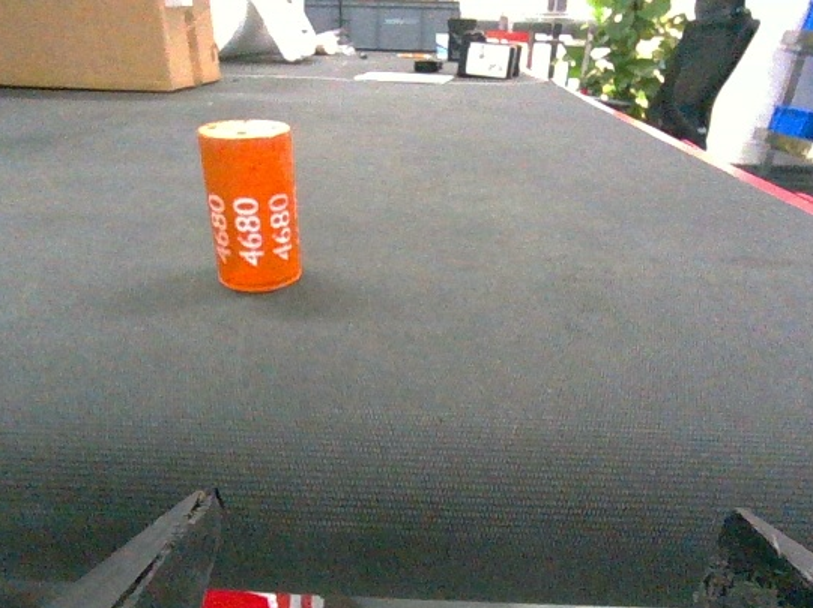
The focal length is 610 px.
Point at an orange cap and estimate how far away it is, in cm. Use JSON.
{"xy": [247, 153], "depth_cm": 28.8}
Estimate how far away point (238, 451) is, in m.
0.23
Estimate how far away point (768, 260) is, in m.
0.40
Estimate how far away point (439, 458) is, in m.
0.23
